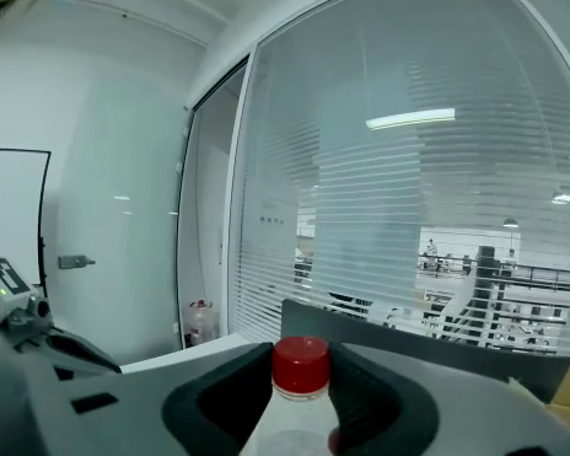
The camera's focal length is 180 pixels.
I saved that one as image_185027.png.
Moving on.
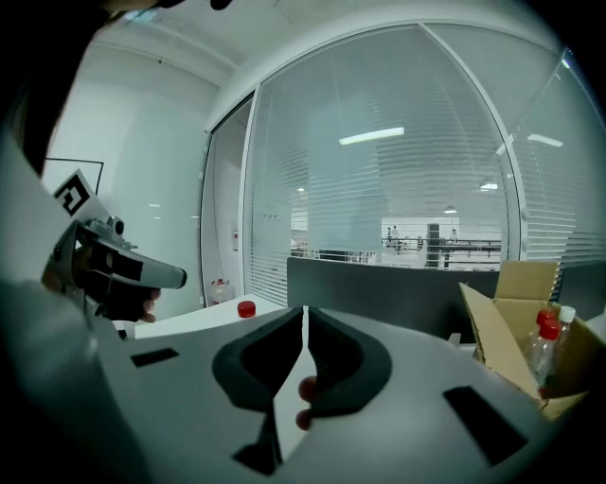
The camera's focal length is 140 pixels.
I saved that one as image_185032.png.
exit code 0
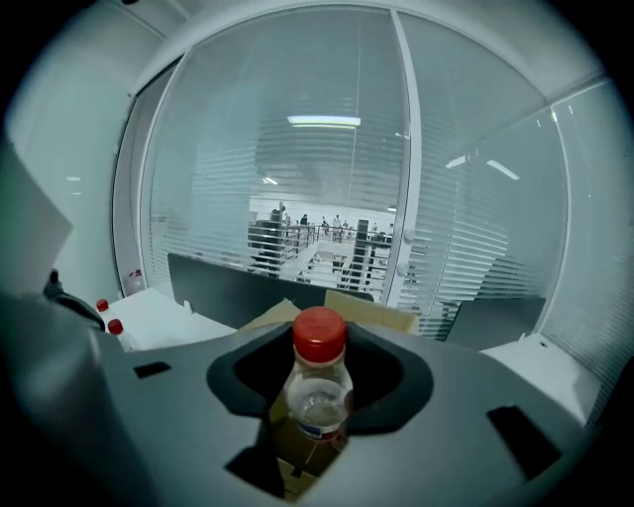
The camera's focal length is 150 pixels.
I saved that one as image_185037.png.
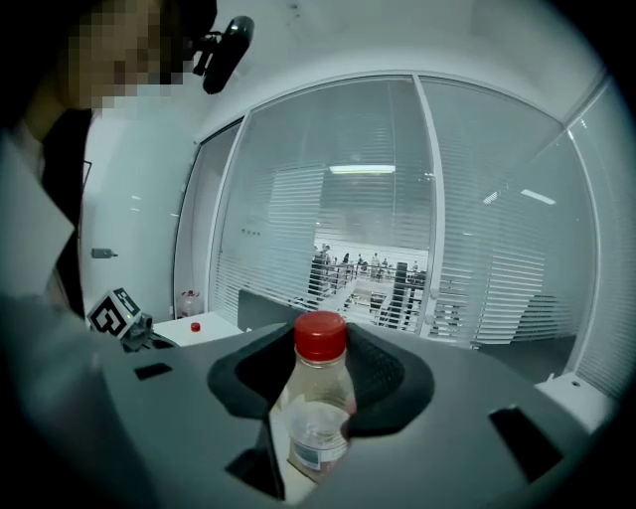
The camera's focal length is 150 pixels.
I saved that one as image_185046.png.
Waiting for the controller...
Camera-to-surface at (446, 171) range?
That's 449 mm.

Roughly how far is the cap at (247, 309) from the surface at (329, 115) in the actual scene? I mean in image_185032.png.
Approximately 799 mm.

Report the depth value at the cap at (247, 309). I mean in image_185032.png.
Around 220 mm.

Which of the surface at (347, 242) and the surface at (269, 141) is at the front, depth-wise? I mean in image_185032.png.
Going with the surface at (347, 242).

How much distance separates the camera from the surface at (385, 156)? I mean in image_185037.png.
Looks like 371 mm.

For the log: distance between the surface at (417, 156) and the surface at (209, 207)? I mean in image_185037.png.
approx 722 mm

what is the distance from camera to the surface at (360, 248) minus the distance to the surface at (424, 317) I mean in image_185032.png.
The gap is 195 mm.

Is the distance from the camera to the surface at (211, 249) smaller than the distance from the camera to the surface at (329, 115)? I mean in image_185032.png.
no

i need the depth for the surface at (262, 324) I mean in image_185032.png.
About 76 mm.

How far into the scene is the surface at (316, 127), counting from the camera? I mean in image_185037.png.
Its depth is about 385 mm.

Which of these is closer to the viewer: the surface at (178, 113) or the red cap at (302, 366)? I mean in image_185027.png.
Going with the red cap at (302, 366).

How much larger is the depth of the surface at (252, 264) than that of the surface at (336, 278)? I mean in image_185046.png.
By about 181 mm.

